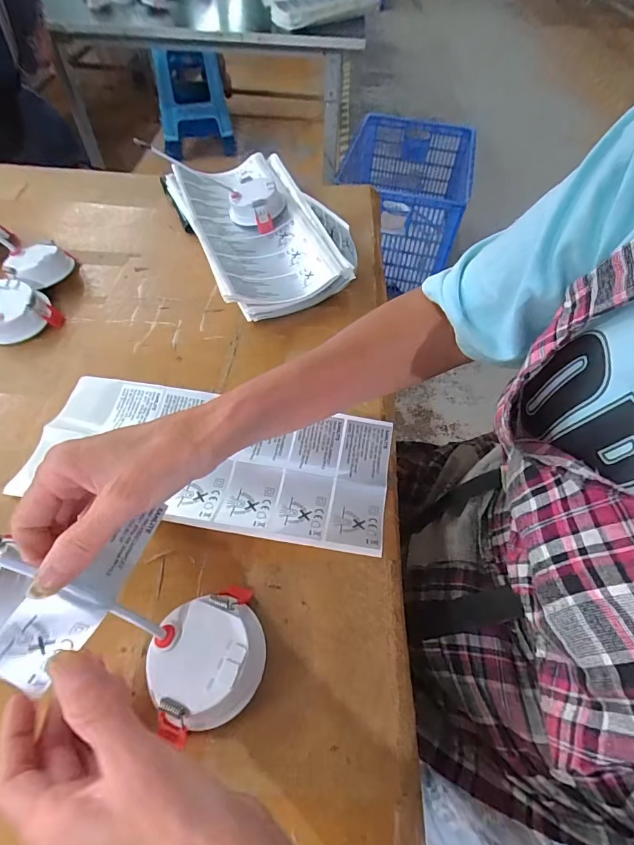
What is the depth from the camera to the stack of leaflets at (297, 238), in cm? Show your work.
Edges: (179, 164), (260, 321)
True size parallel to the image plane ≈ 22.3 cm
Size in the image = √((260 - 179)² + (321 - 164)²) = 177 px
Focal length ≈ 420 px
Depth = focal length × true size / size in the image = 420 × 22.3 / 177 = 52.9 cm
